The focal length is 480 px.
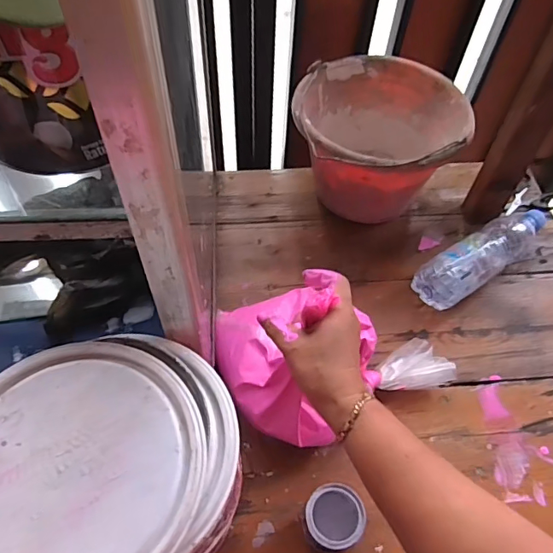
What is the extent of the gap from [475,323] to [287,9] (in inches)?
20.96

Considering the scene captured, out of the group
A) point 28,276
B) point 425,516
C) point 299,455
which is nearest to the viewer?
point 425,516

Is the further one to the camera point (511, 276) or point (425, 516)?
point (511, 276)

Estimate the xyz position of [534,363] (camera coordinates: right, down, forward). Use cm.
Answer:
(33.0, 11.2, 61.7)

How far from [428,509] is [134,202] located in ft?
0.971

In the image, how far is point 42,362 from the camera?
0.367 meters

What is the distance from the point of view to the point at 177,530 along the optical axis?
310 millimetres

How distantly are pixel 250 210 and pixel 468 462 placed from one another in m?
0.456

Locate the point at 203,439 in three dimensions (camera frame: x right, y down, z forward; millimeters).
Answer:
(-52, 115, 342)

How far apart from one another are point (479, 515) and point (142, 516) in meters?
0.231

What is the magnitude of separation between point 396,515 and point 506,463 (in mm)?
254

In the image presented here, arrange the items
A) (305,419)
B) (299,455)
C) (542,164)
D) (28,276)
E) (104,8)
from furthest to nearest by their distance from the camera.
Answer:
(542,164)
(28,276)
(299,455)
(305,419)
(104,8)

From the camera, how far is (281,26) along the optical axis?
0.741 meters

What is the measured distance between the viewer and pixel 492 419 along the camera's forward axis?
0.581 m

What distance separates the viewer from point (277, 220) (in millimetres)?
739

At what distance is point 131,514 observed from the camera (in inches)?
12.47

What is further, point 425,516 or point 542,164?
point 542,164

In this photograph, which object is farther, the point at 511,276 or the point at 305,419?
the point at 511,276

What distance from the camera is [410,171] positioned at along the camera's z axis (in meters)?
0.615

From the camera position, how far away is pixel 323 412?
415 mm

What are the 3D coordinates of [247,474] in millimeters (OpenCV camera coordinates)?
(-32, 221, 538)

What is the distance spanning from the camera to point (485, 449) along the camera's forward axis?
0.560 m

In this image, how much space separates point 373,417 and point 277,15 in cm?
61.3
